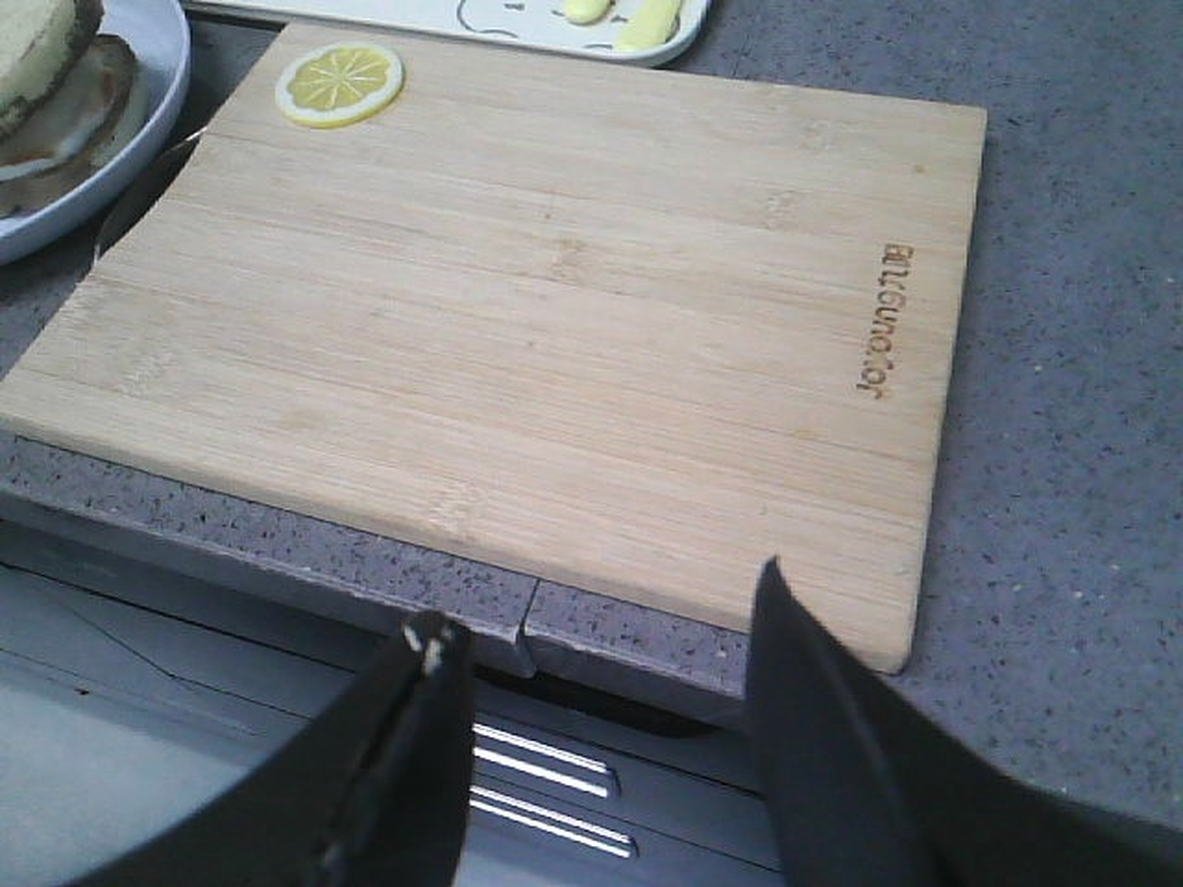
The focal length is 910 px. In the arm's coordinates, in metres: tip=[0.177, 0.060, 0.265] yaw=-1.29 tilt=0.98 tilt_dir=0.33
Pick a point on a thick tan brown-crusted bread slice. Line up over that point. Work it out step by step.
Thick tan brown-crusted bread slice: pixel (47, 36)
Going straight down, the gripper lands at: (660, 870)
Error right in the image ≈ -0.234 m
Error up in the image ≈ 0.314 m
Image right, in the arm's axes = (cos(yaw), sin(yaw)) = (cos(-1.29), sin(-1.29)) = (0.277, -0.961)
Image up, in the arm's axes = (-sin(yaw), cos(yaw)) = (0.961, 0.277)
Move = error right * image right + error up * image up = -0.234 * (0.277, -0.961) + 0.314 * (0.961, 0.277) = (0.237, 0.312) m
New position = tip + move = (0.177, 0.060) + (0.237, 0.312) = (0.414, 0.372) m
Distance to move = sqrt(0.237^2 + 0.312^2) = 0.392 m
Lined up before moving (within 0.02 m)? 0.392 >= 0.02, so no
